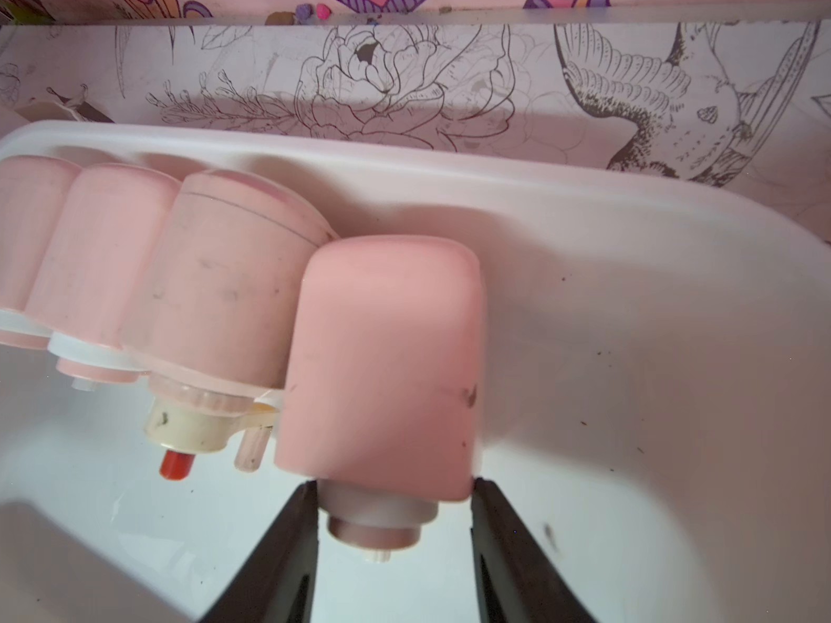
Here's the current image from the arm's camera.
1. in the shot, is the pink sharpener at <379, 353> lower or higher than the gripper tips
higher
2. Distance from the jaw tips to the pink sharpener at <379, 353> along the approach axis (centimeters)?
0.8 cm
